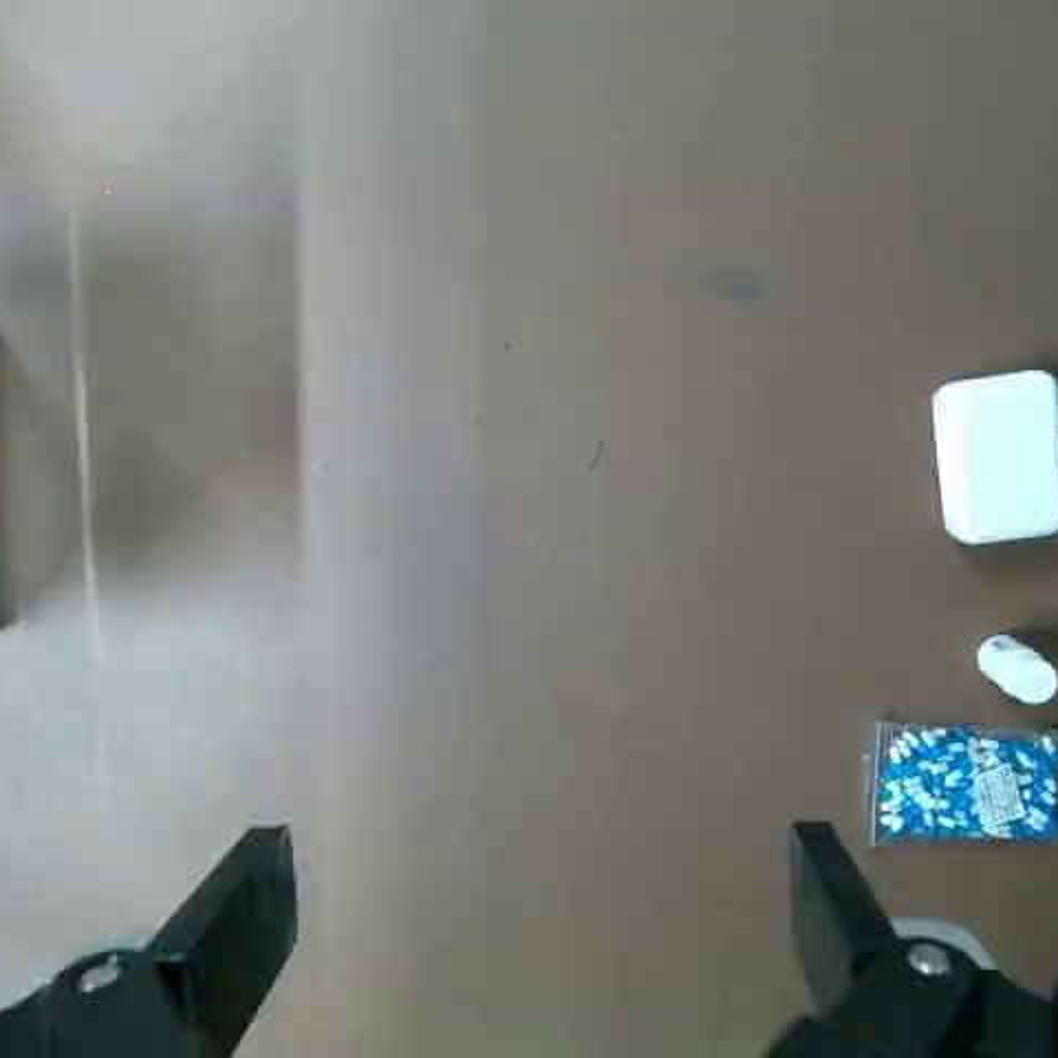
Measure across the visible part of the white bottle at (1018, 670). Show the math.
Actual size ~ 5.7 cm
Endpoints: (982, 646), (1055, 695)
Apparent size = sqrt((1055 - 982)**2 + (695 - 646)**2) = 88 px
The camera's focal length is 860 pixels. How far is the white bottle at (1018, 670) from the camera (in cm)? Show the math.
Depth = focal length * actual size / apparent size = 860 * 5.7 / 88 = 55.7 cm
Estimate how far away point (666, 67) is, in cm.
55.8
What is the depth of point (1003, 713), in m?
0.60
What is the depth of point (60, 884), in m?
0.67
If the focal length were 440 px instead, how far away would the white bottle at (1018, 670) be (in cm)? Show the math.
Depth = focal length * actual size / apparent size = 440 * 5.7 / 88 = 28.5 cm
